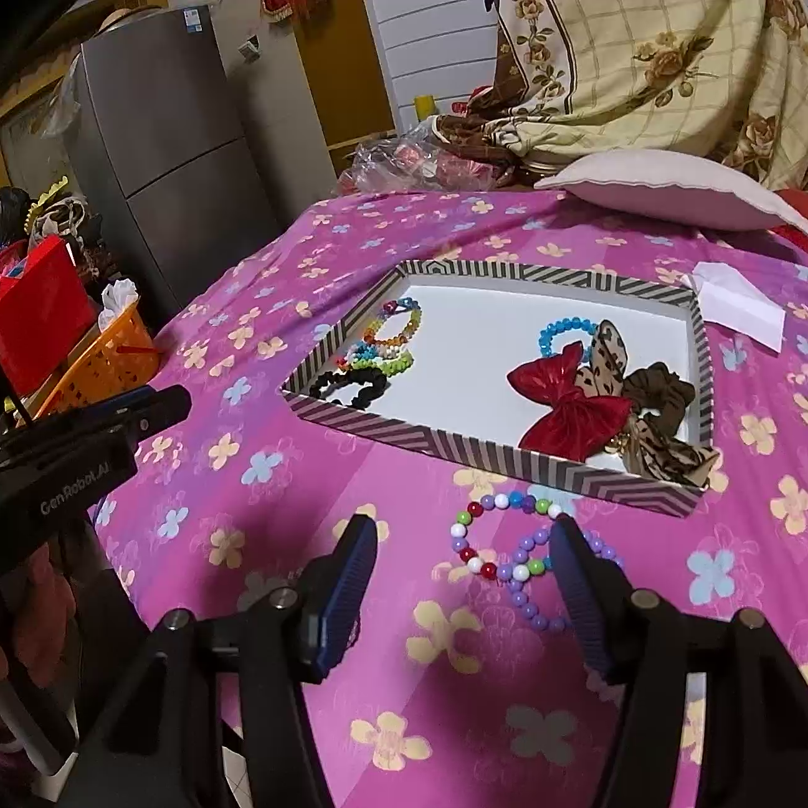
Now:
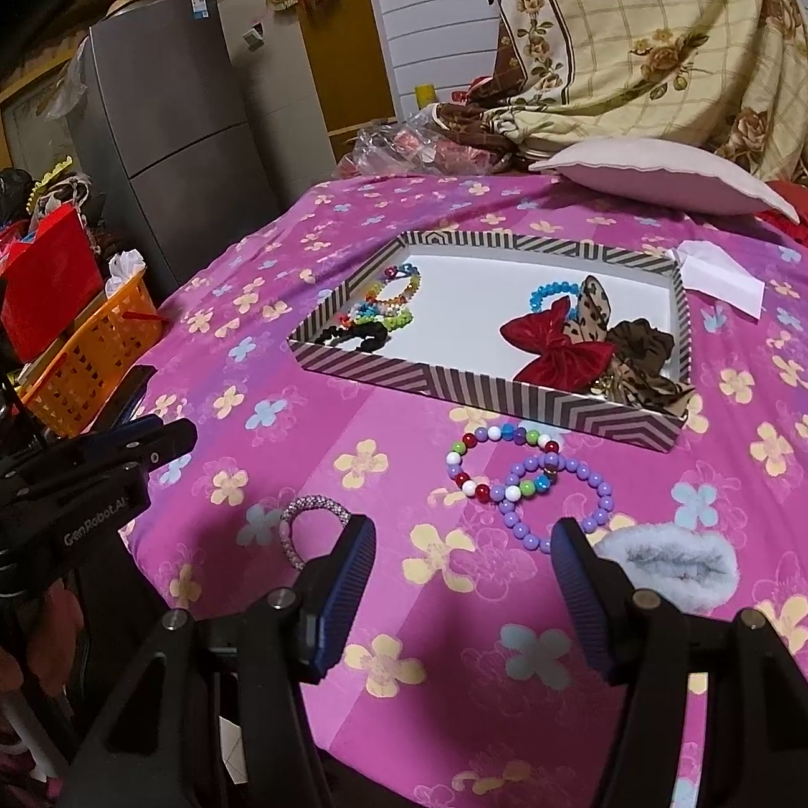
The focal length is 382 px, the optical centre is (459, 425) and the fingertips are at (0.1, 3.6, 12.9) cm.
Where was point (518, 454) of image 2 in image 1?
[526, 525]
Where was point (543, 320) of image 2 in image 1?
[554, 366]
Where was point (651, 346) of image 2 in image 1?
[670, 397]
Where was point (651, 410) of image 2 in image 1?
[671, 479]
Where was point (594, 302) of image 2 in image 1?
[608, 349]
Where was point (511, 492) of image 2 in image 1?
[519, 572]
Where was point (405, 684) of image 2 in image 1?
[410, 759]
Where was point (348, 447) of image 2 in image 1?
[347, 512]
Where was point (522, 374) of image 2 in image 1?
[532, 434]
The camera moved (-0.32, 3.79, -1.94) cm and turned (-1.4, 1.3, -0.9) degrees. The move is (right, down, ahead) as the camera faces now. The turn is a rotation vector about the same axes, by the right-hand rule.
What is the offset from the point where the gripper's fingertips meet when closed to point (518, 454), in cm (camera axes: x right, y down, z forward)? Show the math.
Same point in image 1: (526, 525)
Lens distortion: small
Corrected for the turn = (526, 525) rotated by (1.4, -1.3, 0.9) degrees = (515, 516)
Shift in y = 516 - 454 = 62 px
Pixels from centre = 516 - 425 = 91 px
Depth = (focal length × move down - pixels from centre × move ahead) / shift = (382 × 3.79 - 91 × (-1.94)) / 62 = (1447.78 - (-176.54)) / 62 = 1624.32 / 62 = 26.2 cm
Right of the camera = (x - centre x) × depth / focal length = (518 - 459) × 26.2 / 382 = 4.0 cm
Down from the camera = (y - centre y) × depth / focal length = (454 - 425) × 26.2 / 382 = 2.0 cm
Offset = (right, down, depth) - fingertips = (4.0, 2.0, 26.2) - (0.1, 3.6, 12.9) = (3.9, -1.6, 13.3) cm
Would the fingertips close on that exact spot? no
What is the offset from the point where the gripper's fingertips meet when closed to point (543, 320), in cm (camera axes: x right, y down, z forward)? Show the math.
Same point in image 1: (554, 366)
Lens distortion: too large to triangulate
Estimated depth ≈ 30.8 cm
Right of the camera ≈ 7.1 cm
Down from the camera ≈ -8.8 cm
Offset = (right, down, depth) - fingertips = (7.1, -8.8, 30.8) - (0.1, 3.6, 12.9) = (7.0, -12.4, 17.9) cm
Would the fingertips close on that exact spot? no
